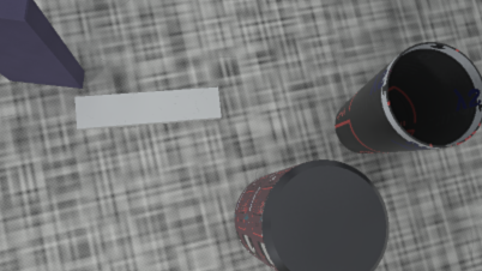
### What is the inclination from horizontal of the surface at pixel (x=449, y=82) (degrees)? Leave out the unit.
85

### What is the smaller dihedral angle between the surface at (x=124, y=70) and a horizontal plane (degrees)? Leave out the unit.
0

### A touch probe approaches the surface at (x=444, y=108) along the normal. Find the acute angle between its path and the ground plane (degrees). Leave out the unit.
6

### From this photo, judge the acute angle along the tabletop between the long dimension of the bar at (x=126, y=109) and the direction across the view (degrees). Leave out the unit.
7

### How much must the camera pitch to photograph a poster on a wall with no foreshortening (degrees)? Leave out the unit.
76

